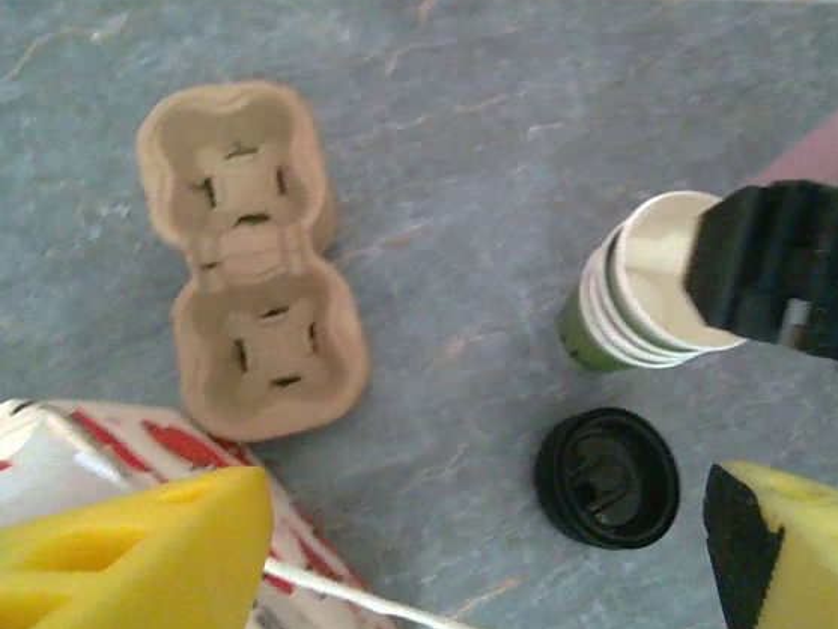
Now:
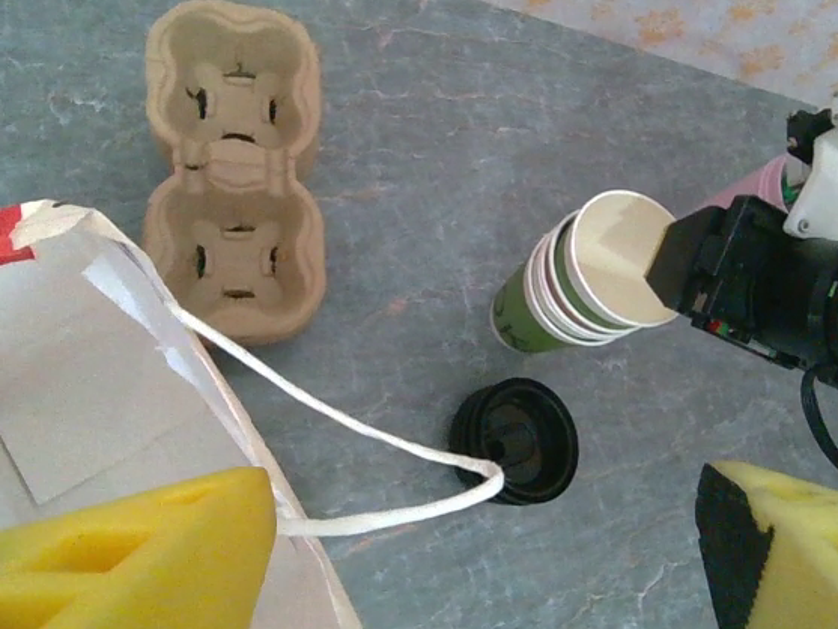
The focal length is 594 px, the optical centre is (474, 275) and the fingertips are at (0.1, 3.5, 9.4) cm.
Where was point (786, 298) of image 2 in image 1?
out of view
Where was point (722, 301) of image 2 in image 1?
[826, 333]
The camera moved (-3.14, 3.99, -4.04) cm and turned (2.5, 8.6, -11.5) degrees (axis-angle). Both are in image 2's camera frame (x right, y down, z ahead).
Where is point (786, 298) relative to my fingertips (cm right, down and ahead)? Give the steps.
Match in image 1: out of view, so can't triangulate
Estimated depth ≈ 26.2 cm
Right of the camera = (x - centre x) · depth / focal length = (786 - 474) · 26.2 / 594 = 13.8 cm
Down from the camera = (y - centre y) · depth / focal length = (298 - 275) · 26.2 / 594 = 1.0 cm
From the fingertips = (right, down, depth) - fingertips = (13.8, 1.0, 26.2) - (0.1, 3.5, 9.4) = (13.7, -2.5, 16.8) cm
Is that point where the fingertips would close? no
